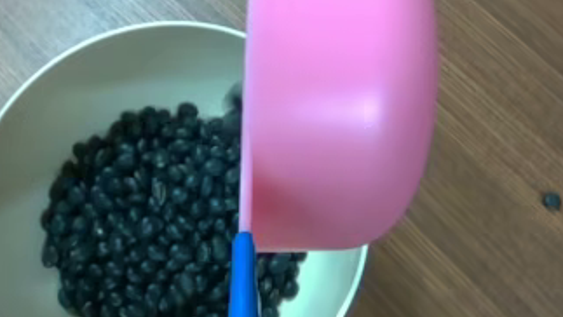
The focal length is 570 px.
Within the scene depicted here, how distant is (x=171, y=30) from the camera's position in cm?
25.4

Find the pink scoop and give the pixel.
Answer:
(335, 105)

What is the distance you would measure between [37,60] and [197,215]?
0.570 ft

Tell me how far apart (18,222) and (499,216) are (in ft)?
0.84

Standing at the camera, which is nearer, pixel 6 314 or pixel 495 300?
pixel 6 314

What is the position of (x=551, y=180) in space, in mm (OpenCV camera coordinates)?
(155, 13, 335)

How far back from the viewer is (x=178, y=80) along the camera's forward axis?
11.16 inches

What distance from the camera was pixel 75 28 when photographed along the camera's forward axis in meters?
0.36

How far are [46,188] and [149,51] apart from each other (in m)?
0.09

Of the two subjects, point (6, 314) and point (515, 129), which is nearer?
point (6, 314)

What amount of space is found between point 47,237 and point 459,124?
24.0cm

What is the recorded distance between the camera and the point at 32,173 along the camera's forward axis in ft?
0.86

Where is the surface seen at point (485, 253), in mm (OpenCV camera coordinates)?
(113, 53, 323)

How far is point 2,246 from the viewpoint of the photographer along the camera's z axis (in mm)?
241

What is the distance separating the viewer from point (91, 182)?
0.27m

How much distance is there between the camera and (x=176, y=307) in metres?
0.26

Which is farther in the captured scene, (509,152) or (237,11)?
(237,11)

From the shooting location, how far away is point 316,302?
0.821 feet
